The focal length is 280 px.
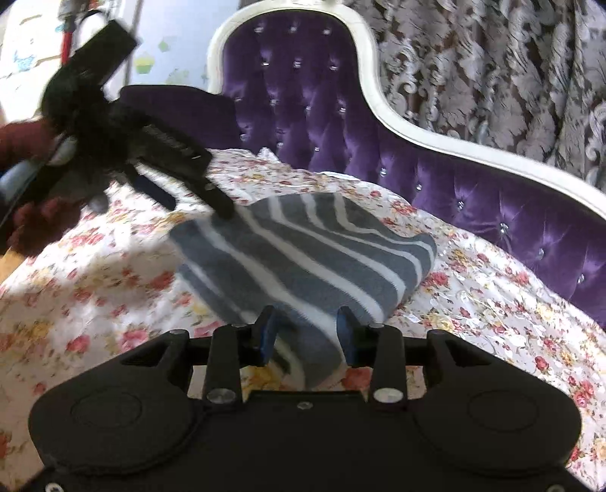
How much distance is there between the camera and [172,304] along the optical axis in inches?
8.28

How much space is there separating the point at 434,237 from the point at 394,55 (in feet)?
1.403

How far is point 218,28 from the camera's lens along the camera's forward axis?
601 mm

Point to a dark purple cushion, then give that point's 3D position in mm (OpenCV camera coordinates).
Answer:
(177,110), at (-328, -349, 603)

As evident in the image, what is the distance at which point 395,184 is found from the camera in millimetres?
560

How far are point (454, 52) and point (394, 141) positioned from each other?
10.26 inches

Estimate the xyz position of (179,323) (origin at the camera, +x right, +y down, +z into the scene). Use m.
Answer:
(-0.097, 0.058, 0.194)

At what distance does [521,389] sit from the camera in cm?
4.7

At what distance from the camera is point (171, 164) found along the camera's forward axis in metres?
0.159

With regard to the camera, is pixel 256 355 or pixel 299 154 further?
pixel 299 154

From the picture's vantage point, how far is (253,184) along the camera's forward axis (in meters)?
0.467

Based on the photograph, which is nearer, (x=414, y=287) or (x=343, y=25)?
(x=414, y=287)

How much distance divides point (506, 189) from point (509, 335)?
0.938 feet

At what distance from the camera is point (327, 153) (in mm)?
652

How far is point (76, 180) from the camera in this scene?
0.124 metres

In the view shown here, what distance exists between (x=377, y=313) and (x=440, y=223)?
1.157ft

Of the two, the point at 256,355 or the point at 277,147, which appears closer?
the point at 256,355

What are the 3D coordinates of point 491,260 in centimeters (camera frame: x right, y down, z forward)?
(30.0, 2.0, 38.8)
